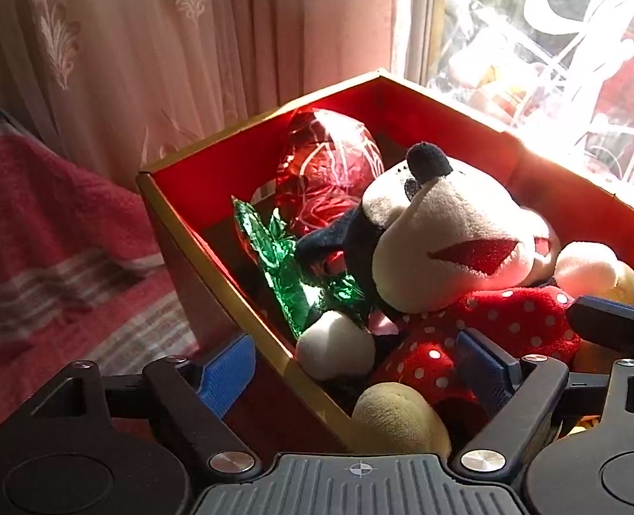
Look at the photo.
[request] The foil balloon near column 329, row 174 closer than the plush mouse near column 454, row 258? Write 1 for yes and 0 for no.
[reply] 0
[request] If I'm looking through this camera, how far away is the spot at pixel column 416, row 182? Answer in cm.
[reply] Approximately 21.1 cm.
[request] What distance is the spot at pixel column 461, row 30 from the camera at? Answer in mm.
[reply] The spot at pixel column 461, row 30 sits about 700 mm away.
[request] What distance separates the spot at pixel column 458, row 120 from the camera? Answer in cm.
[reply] 35.5 cm, roughly.
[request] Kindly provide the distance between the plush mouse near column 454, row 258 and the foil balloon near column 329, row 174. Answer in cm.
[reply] Around 14.5 cm.
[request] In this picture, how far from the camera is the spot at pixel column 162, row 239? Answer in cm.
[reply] About 30.1 cm.
